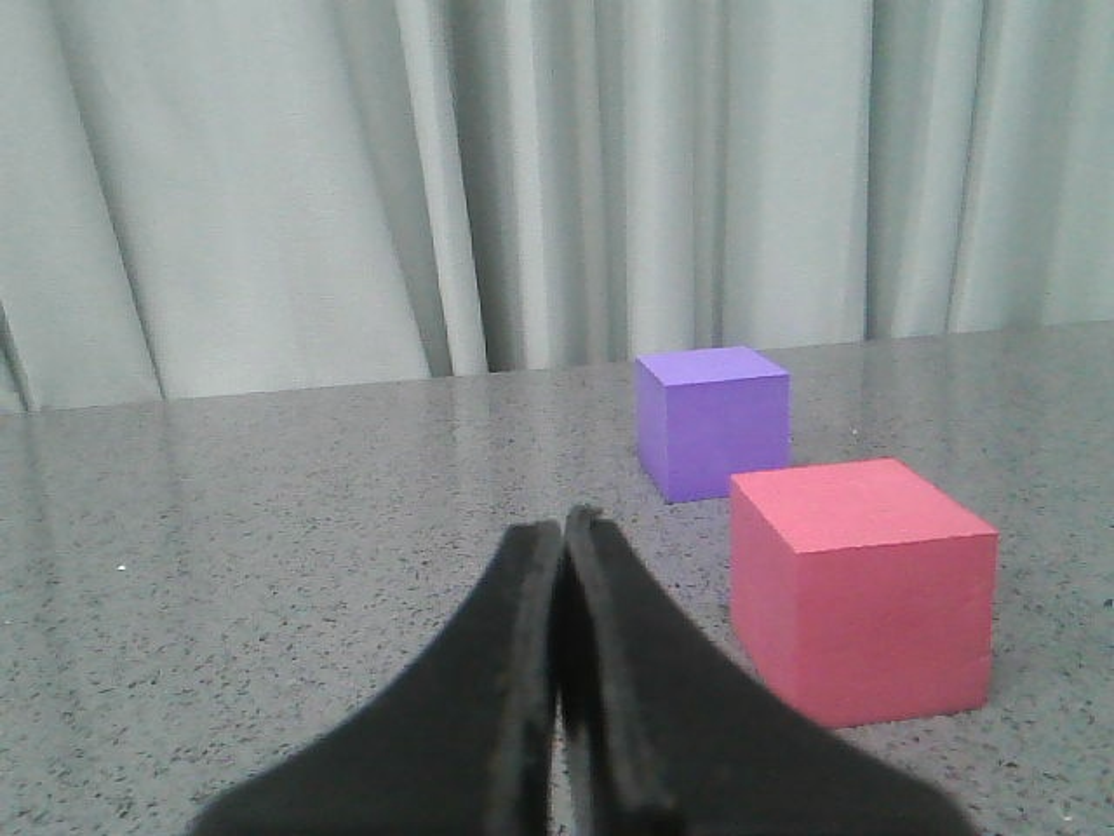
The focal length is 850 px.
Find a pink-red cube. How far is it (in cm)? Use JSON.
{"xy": [862, 591], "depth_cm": 24.2}
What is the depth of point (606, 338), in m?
0.698
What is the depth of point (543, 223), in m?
0.641
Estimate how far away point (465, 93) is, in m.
0.632
